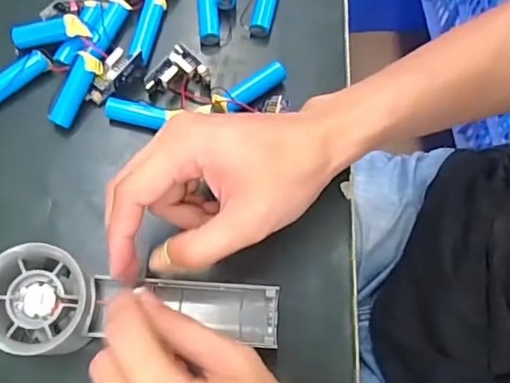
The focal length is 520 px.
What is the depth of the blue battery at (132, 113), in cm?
35.3
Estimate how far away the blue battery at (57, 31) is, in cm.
35.7
